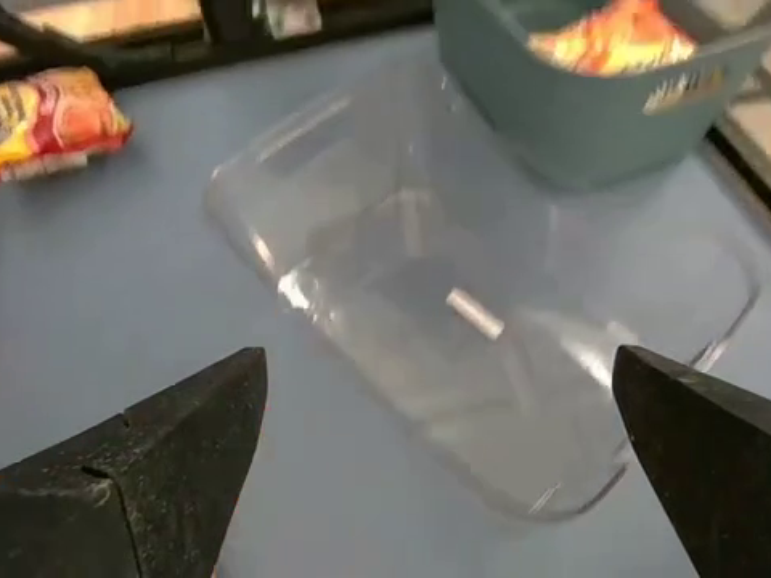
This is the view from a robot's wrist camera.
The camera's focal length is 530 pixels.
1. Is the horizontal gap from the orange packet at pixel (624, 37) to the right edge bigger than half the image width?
No.
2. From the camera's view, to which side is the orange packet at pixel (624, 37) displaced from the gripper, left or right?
Right.
